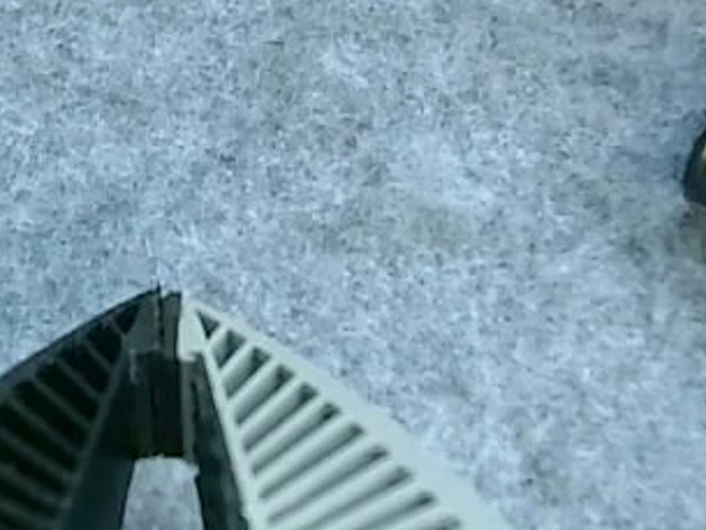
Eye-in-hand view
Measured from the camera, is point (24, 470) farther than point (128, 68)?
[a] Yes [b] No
[b] No
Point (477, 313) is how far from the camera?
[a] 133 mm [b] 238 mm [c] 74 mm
[a] 133 mm
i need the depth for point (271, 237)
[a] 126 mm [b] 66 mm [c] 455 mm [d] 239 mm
[a] 126 mm
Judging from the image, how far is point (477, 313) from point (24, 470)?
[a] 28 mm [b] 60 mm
[b] 60 mm
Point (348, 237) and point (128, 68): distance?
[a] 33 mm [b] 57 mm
[a] 33 mm
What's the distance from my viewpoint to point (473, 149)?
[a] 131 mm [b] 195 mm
[a] 131 mm
